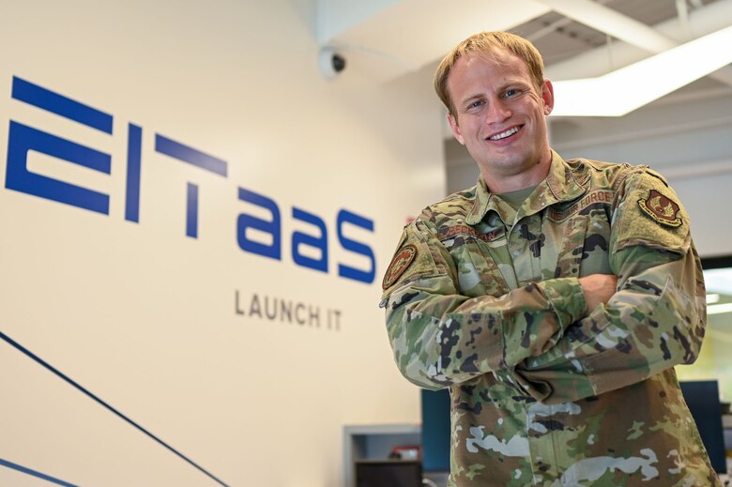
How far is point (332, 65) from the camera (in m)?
5.016
